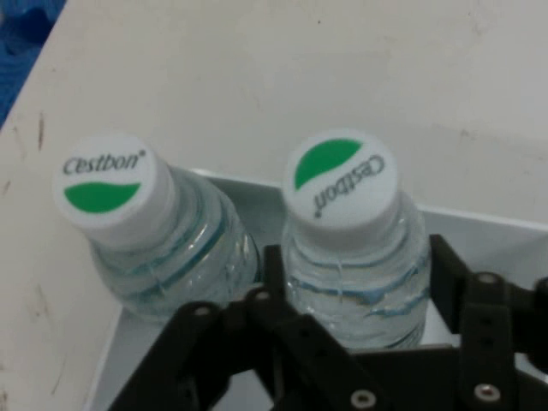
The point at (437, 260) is 154 mm above the table.
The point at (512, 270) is 35 mm above the table.
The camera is 319 mm above the table.
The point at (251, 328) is 181 mm above the table.
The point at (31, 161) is 0 mm above the table.
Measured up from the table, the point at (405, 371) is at 201 mm.
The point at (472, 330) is 202 mm above the table.
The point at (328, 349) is 210 mm above the table.
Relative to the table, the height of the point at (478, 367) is 212 mm.
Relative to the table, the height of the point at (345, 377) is 216 mm.
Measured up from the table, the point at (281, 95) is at 0 mm.
